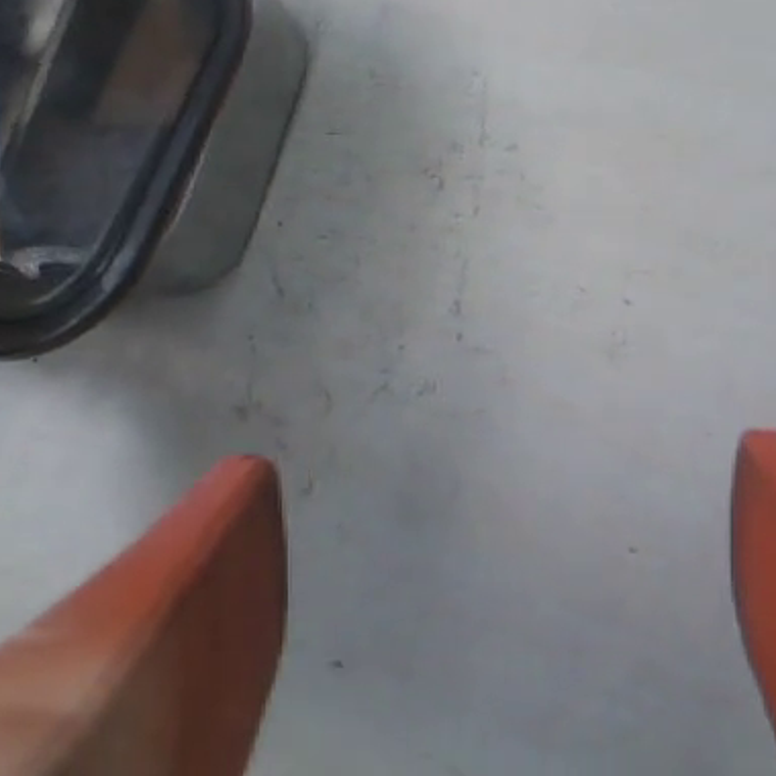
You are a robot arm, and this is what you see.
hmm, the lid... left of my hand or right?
left

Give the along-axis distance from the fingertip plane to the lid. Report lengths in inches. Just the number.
9.6

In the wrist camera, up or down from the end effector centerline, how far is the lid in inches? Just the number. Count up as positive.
0.2

